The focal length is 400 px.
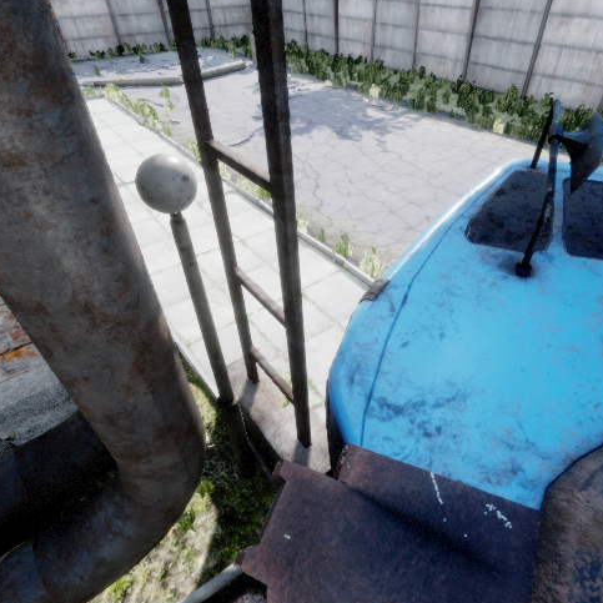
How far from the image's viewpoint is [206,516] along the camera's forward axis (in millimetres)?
4149

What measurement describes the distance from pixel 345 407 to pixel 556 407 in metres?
0.76

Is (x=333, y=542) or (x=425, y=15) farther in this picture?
(x=425, y=15)

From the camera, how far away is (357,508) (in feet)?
4.20

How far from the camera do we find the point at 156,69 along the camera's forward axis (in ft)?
67.4

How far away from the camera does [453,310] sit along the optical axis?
67.5 inches

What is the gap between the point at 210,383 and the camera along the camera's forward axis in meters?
5.22

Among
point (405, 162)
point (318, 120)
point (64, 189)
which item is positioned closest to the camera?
point (64, 189)

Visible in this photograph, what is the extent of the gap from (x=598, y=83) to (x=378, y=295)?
16.5m

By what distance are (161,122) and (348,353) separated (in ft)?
48.2

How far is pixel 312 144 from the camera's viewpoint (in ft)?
39.2

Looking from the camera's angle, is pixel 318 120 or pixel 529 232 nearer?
pixel 529 232

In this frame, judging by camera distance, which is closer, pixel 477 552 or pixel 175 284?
pixel 477 552

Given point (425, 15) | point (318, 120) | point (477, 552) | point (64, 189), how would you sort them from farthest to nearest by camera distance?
point (425, 15)
point (318, 120)
point (64, 189)
point (477, 552)

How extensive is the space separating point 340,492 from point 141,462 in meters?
1.67

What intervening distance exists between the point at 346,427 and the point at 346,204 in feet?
26.4

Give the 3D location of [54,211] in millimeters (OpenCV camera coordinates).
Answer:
(-879, -325, 1501)

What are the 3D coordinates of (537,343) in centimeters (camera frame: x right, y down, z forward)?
(96, 17, 156)

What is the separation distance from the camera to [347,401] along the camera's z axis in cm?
151

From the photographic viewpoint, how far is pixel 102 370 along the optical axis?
1.99 metres

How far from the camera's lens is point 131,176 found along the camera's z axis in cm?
1049

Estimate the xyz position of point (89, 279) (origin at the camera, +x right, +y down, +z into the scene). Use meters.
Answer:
(-0.86, -0.09, 1.71)

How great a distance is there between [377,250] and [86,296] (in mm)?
6346
